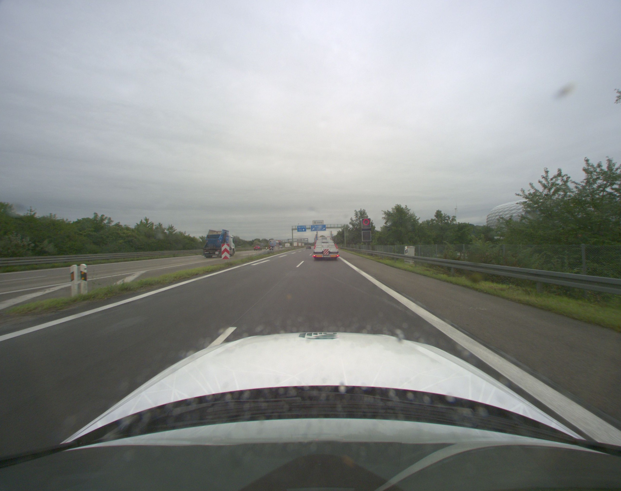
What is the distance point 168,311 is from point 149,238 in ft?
123

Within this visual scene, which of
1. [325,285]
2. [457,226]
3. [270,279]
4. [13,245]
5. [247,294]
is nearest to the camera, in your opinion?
[247,294]

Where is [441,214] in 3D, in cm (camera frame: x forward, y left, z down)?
(6121, -3332, -765)

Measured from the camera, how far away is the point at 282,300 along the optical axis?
6.58m

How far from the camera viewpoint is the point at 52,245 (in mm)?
19772

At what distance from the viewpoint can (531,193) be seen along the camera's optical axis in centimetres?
1255

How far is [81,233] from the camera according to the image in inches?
1101

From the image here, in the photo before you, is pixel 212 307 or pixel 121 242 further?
pixel 121 242

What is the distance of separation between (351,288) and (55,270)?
71.1 ft

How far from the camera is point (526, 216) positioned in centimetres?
1524

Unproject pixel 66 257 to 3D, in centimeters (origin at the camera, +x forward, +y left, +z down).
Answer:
(1926, 2057, 110)

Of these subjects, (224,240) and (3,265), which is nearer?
(3,265)

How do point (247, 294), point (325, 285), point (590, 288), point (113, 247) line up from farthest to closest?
1. point (113, 247)
2. point (325, 285)
3. point (247, 294)
4. point (590, 288)

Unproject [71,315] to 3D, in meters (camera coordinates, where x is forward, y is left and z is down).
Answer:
(5.37, 5.63, 1.62)

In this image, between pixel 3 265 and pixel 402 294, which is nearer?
pixel 402 294

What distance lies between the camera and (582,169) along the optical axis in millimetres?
11898

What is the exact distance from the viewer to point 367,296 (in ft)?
22.2

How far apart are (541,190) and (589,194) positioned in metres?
1.84

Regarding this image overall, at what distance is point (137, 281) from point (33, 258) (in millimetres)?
15666

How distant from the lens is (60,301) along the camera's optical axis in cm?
607

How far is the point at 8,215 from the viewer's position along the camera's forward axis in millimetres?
20669

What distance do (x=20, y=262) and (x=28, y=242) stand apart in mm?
2714

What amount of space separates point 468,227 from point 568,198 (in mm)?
58872
